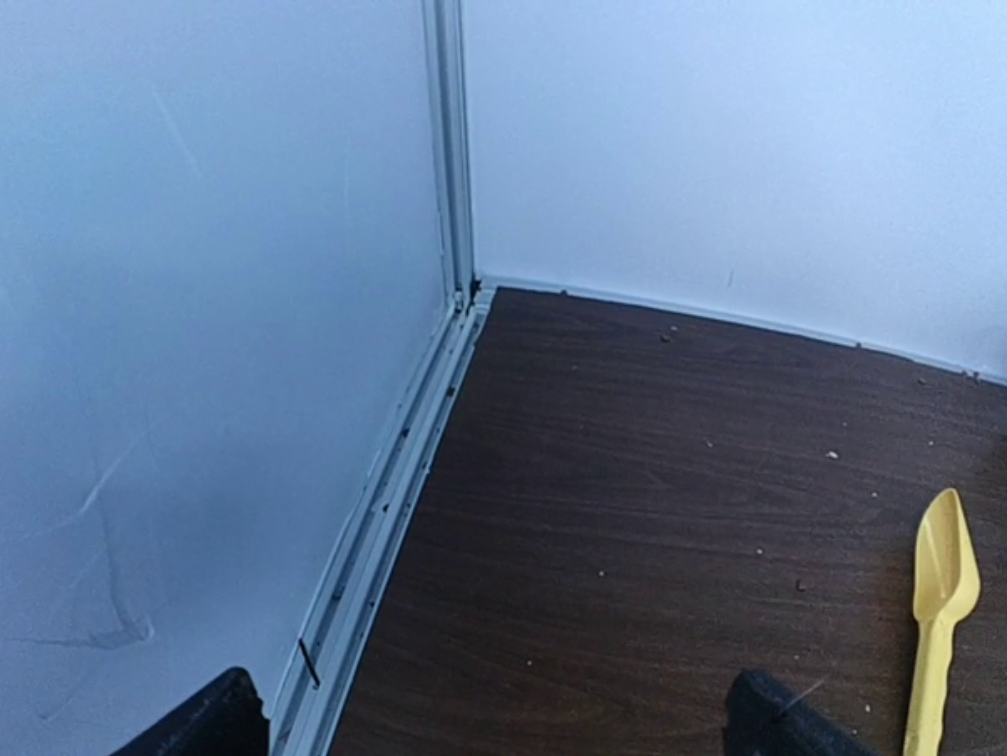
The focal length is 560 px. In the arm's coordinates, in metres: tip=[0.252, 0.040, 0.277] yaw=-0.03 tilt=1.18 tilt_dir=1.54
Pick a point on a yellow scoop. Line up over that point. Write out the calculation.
Yellow scoop: at (945, 564)
Spot straight below the gripper: below the image
Error right in the image ~ 0.349 m
Error up in the image ~ 0.119 m
Image right, in the arm's axes = (cos(yaw), sin(yaw)) = (cos(-0.03), sin(-0.03)) = (1.000, -0.030)
Image up, in the arm's axes = (-sin(yaw), cos(yaw)) = (0.030, 1.000)
Move = error right * image right + error up * image up = 0.349 * (1.000, -0.030) + 0.119 * (0.030, 1.000) = (0.353, 0.109) m
Target = tip + move = (0.252, 0.040) + (0.353, 0.109) = (0.605, 0.149) m
Length of the move = sqrt(0.353**2 + 0.109**2) = 0.369 m
Lined up to begin with (within 0.02 m)? 0.369 >= 0.02, so no
